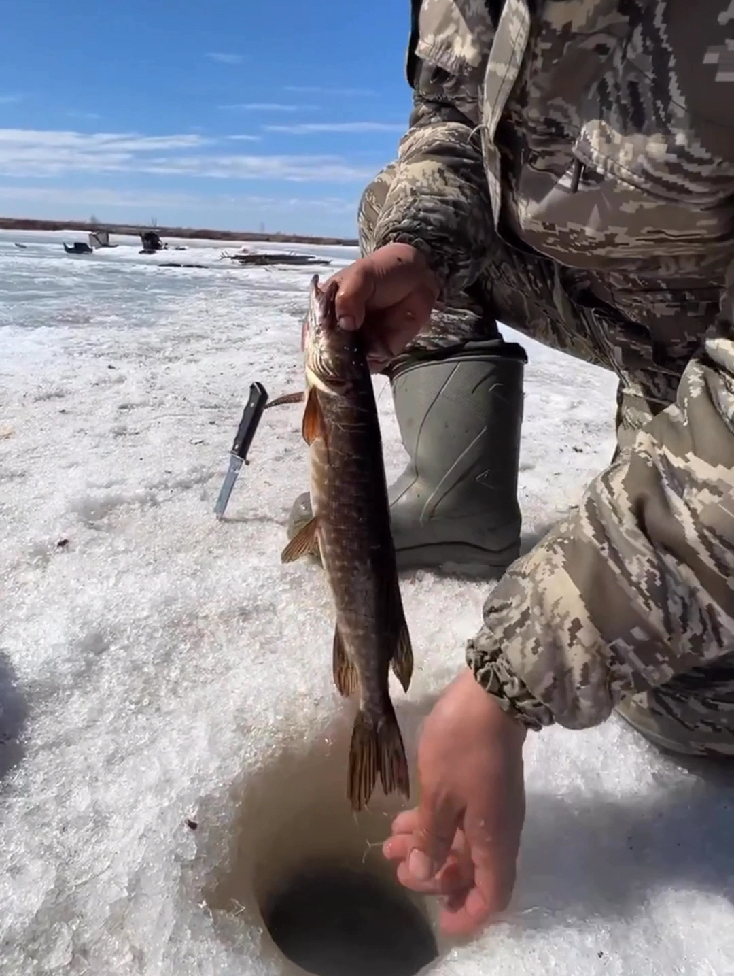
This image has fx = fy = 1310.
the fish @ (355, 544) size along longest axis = 48 cm
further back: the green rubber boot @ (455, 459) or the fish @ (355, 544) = The green rubber boot
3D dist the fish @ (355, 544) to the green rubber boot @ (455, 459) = 36 cm
